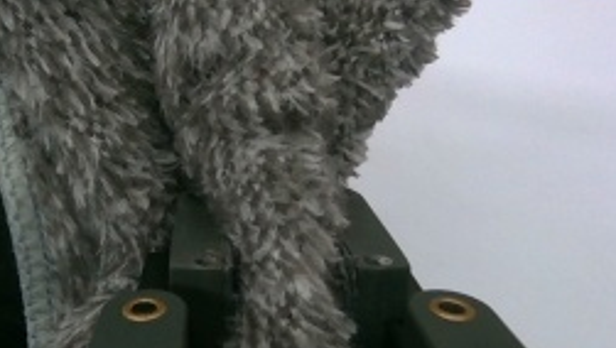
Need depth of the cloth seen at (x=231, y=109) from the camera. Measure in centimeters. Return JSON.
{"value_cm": 8.8}
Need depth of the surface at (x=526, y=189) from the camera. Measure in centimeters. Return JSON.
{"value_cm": 25.5}
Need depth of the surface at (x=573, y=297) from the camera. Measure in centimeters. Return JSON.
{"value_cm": 22.9}
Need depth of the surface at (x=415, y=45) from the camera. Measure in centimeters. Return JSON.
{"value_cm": 11.1}
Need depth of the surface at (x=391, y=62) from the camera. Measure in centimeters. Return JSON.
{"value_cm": 11.1}
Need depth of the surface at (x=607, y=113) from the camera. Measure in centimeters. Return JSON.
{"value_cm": 27.0}
